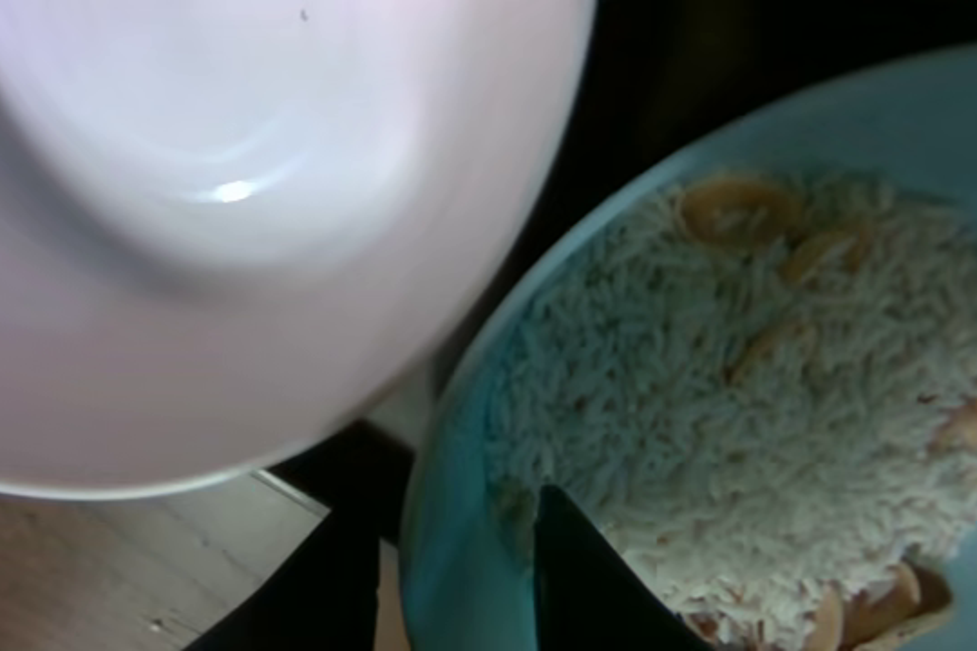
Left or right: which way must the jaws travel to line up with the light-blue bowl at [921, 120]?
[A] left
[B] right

B

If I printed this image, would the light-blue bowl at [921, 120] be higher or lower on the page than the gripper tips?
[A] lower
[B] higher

B

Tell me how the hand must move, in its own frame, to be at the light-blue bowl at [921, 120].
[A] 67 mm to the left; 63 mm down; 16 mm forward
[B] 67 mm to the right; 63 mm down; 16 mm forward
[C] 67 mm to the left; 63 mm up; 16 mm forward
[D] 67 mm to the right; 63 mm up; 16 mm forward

D

